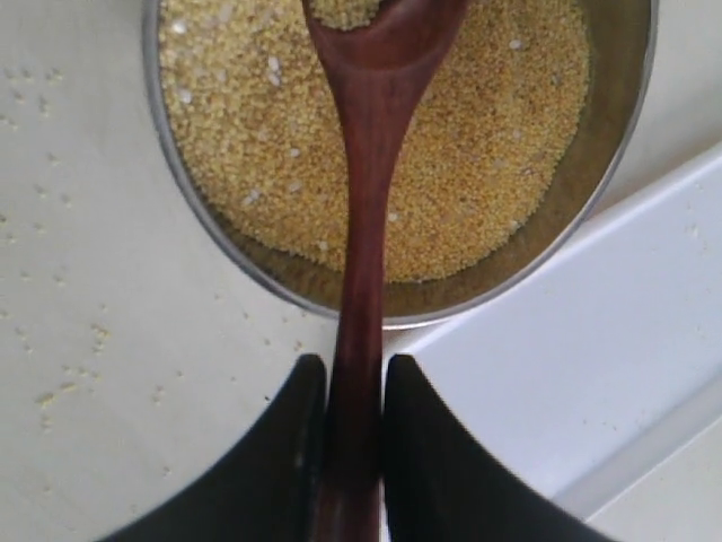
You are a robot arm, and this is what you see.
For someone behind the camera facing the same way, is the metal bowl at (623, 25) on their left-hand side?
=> No.
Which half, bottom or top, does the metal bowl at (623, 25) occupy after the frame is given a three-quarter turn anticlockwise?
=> Bottom.
